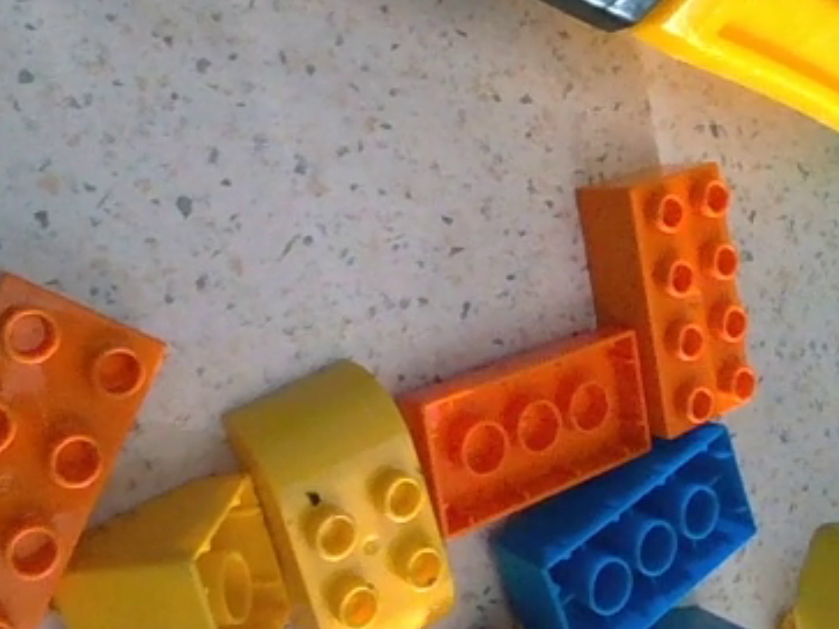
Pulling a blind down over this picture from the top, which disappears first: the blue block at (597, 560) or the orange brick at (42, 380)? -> The orange brick
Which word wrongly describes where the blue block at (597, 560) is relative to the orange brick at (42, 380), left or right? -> Left
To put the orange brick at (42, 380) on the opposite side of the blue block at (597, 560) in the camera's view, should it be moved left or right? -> Right
